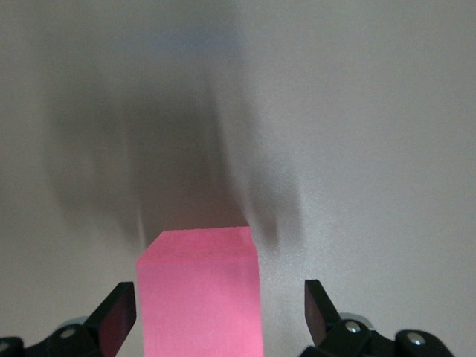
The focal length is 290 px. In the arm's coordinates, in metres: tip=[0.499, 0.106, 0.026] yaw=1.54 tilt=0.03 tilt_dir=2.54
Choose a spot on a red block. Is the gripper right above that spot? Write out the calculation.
Red block: at (201, 294)
Spot straight below the gripper: (220, 284)
Error right in the image ≈ -0.008 m
Error up in the image ≈ 0.007 m (measured in the arm's xy plane; from this camera angle, the point appears below the landing spot)
Image right, in the arm's axes = (cos(yaw), sin(yaw)) = (cos(1.54), sin(1.54)) = (0.031, 1.000)
Image up, in the arm's axes = (-sin(yaw), cos(yaw)) = (-1.000, 0.031)
Move = error right · image right + error up · image up = -0.008 · (0.031, 1.000) + 0.007 · (-1.000, 0.031) = (-0.007, -0.008) m
Goal = tip + move = (0.499, 0.106) + (-0.007, -0.008) = (0.492, 0.098) m
Distance to move = √((-0.007)² + (-0.008)²) = 0.011 m
Lined up (within 0.02 m)? 0.011 < 0.02, so yes
